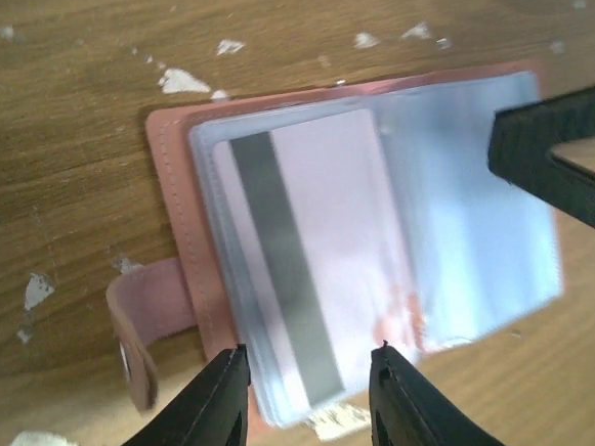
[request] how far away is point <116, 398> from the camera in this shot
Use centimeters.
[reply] That's 11.5 centimeters.
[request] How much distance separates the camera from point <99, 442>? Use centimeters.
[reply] 11.4 centimeters from the camera.
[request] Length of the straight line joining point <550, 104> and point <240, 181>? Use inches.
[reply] Straight line: 3.4 inches.
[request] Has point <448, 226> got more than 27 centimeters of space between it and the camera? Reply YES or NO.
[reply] NO
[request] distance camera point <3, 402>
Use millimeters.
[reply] About 105 millimeters.
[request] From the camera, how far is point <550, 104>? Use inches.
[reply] Approximately 4.2 inches.
